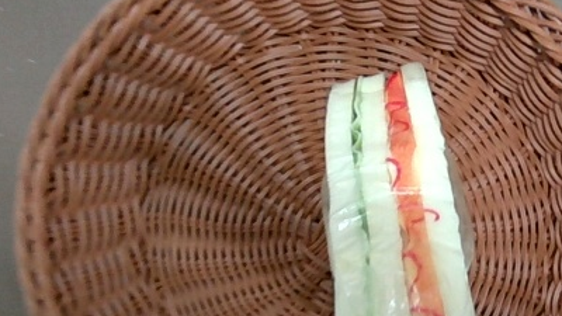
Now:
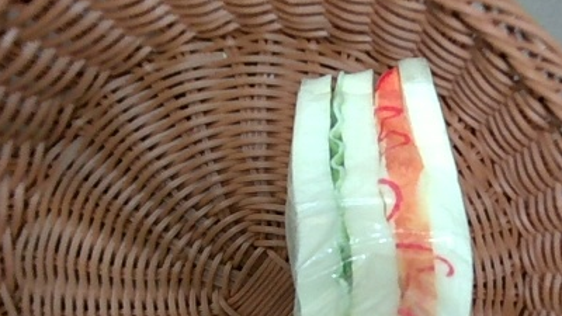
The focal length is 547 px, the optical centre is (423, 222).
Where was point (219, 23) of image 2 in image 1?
[296, 21]
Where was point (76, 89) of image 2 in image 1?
[186, 80]
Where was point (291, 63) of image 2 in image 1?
[353, 50]
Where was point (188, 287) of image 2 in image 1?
[277, 237]
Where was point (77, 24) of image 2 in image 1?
[191, 28]
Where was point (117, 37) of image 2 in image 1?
[218, 36]
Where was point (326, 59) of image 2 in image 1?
[382, 45]
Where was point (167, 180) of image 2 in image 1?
[258, 150]
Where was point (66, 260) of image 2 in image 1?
[181, 219]
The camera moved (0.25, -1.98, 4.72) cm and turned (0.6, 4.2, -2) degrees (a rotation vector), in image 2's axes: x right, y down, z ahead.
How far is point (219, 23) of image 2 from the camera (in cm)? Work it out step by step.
Same point in image 1: (296, 21)
Lens distortion: small
Without the rotation = (296, 21) rotated by (-0.6, -4.2, 2) degrees = (261, 19)
Disparity in x = 261 − 219 = 42 px
Pixels from centre = 261 − 423 = -162 px
Depth = (focal length × move right − pixels from centre × move ahead) ÷ disparity = (547 × 0.25 − (-162) × 4.72) ÷ 42 = (136.75 − (-764.64)) ÷ 42 = 901.39 ÷ 42 = 21.5 cm
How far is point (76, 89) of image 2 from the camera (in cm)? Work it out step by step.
Same point in image 1: (186, 80)
Lens distortion: small
Without the rotation = (186, 80) rotated by (-0.6, -4.2, 2) degrees = (143, 72)
Disparity in x = 143 − 76 = 67 px
Pixels from centre = 143 − 423 = -280 px
Depth = (focal length × move right − pixels from centre × move ahead) ÷ disparity = (547 × 0.25 − (-280) × 4.72) ÷ 67 = (136.75 − (-1321.6)) ÷ 67 = 1458.35 ÷ 67 = 21.8 cm
